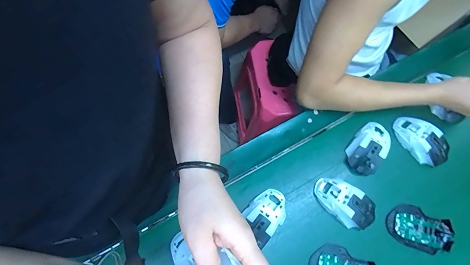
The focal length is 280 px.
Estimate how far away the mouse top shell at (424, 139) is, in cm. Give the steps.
Opposite edges: (399, 117), (444, 162)
True span ≈ 13.0 cm
Span in the image = √((444 - 399)² + (162 - 117)²) = 64 px
Depth = focal length · true span / span in the image = 280 · 13.0 / 64 = 56.9 cm
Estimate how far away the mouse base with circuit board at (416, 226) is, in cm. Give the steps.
Opposite edges: (386, 215), (453, 243)
True span ≈ 13.4 cm
Span in the image = √((453 - 386)² + (243 - 215)²) = 73 px
Depth = focal length · true span / span in the image = 280 · 13.4 / 73 = 51.4 cm
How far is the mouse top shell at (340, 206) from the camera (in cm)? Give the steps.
Opposite edges: (318, 179), (371, 223)
True span ≈ 12.8 cm
Span in the image = √((371 - 318)² + (223 - 179)²) = 69 px
Depth = focal length · true span / span in the image = 280 · 12.8 / 69 = 51.9 cm
